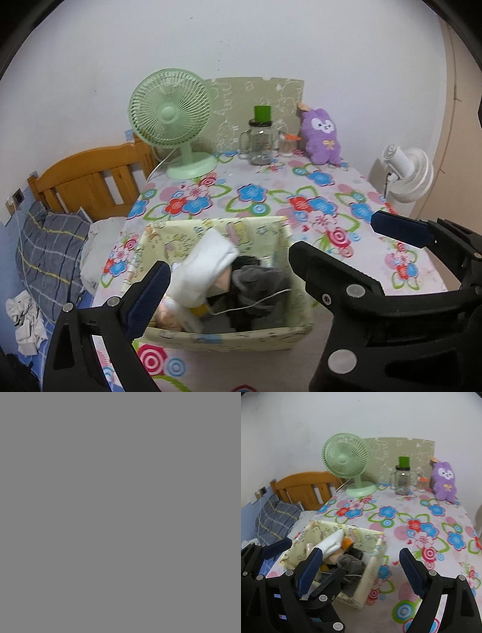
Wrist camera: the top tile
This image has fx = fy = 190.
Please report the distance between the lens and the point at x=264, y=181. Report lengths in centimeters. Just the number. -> 50.5
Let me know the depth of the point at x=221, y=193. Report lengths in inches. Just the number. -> 18.4
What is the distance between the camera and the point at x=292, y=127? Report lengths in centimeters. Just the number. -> 64.6
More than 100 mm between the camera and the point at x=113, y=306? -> Nope
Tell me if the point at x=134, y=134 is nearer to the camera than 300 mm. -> Nope
